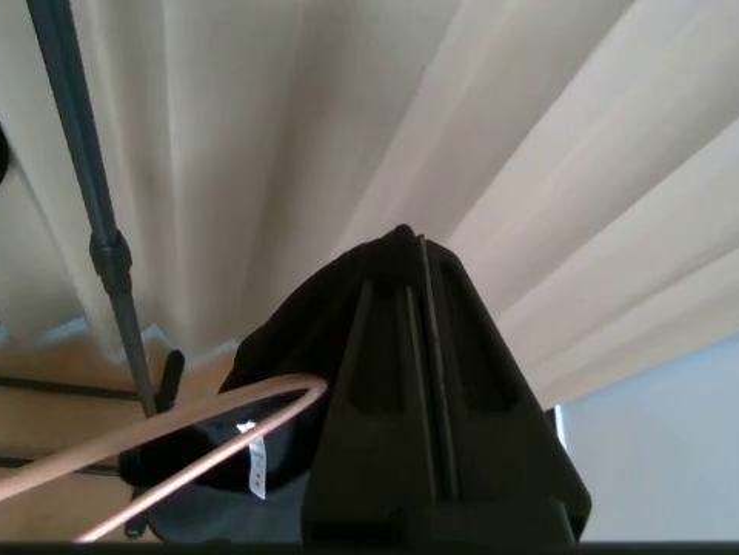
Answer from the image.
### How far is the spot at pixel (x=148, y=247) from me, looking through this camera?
around 85.4 cm

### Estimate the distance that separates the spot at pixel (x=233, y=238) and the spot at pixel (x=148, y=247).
around 15.1 cm

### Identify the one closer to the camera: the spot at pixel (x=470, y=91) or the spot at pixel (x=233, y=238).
the spot at pixel (x=470, y=91)

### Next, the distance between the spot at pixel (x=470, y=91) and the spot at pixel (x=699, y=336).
around 75.9 cm

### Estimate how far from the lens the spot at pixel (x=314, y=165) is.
around 66.8 cm

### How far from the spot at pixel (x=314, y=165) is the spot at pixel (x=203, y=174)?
around 15.8 cm

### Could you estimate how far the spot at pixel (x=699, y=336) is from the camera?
around 96.8 cm

